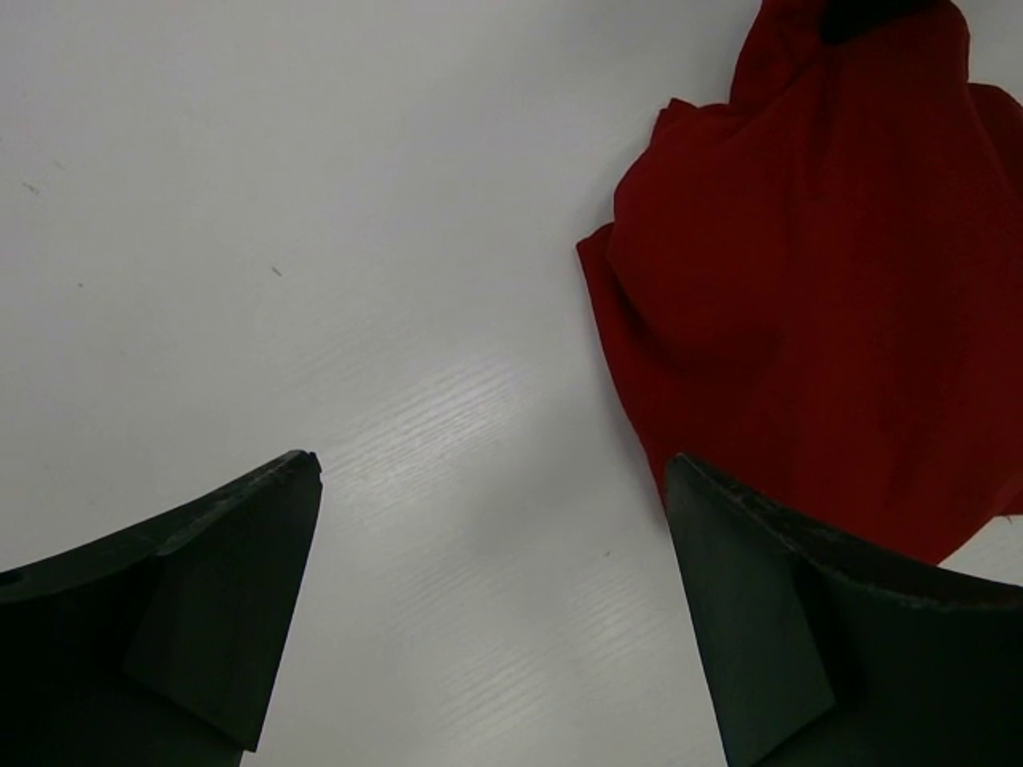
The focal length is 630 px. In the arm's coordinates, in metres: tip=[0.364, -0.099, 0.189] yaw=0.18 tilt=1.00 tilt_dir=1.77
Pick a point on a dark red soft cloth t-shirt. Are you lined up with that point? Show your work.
Dark red soft cloth t-shirt: at (804, 272)
Going straight down, the gripper lands at: (519, 460)
Offset right in the picture ≈ 0.137 m
Offset up in the picture ≈ 0.087 m
Picture right, in the arm's axes = (cos(yaw), sin(yaw)) = (cos(0.18), sin(0.18)) = (0.984, 0.179)
Picture up, in the arm's axes = (-sin(yaw), cos(yaw)) = (-0.179, 0.984)
Move = offset right × picture right + offset up × picture up = 0.137 × (0.984, 0.179) + 0.087 × (-0.179, 0.984) = (0.119, 0.110) m
Target = tip + move = (0.364, -0.099) + (0.119, 0.110) = (0.483, 0.011) m
Length of the move = √(0.119² + 0.110²) = 0.162 m
Lined up (within 0.02 m)? 0.162 ≥ 0.02, so no
